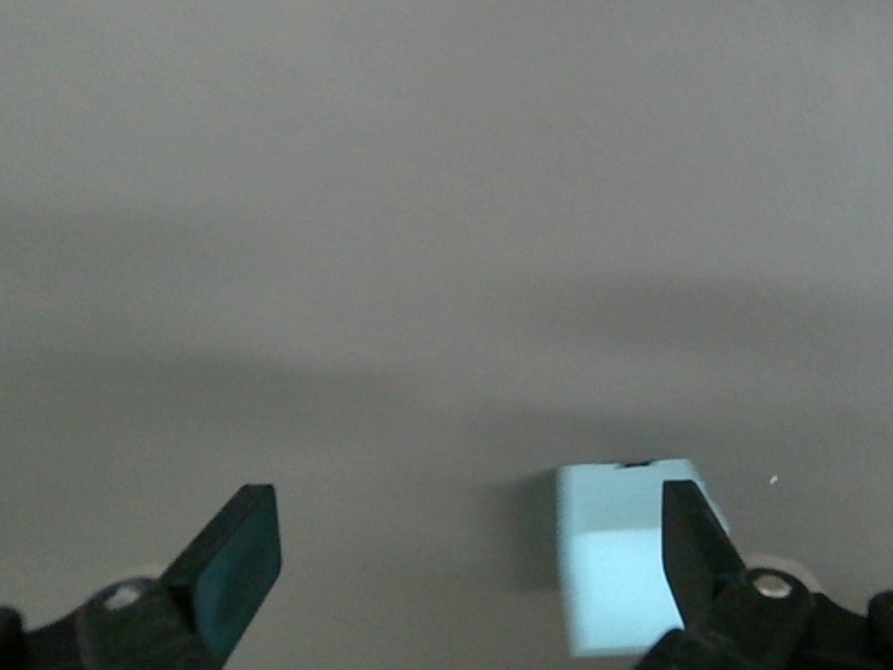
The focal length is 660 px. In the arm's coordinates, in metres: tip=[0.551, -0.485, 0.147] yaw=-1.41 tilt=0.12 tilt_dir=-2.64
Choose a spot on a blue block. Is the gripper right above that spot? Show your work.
Blue block: pixel (626, 553)
Where the gripper would land: (479, 345)
Gap right in the image ≈ 0.060 m
Gap up in the image ≈ -0.074 m
Image right, in the arm's axes = (cos(yaw), sin(yaw)) = (cos(-1.41), sin(-1.41)) = (0.160, -0.987)
Image up, in the arm's axes = (-sin(yaw), cos(yaw)) = (0.987, 0.160)
Move = gap right · image right + gap up · image up = 0.060 · (0.160, -0.987) + (-0.074) · (0.987, 0.160) = (-0.063, -0.071) m
New position = tip + move = (0.551, -0.485) + (-0.063, -0.071) = (0.488, -0.556) m
Distance to move = √((-0.063)² + (-0.071)²) = 0.095 m
Lined up (within 0.02 m)? 0.095 ≥ 0.02, so no
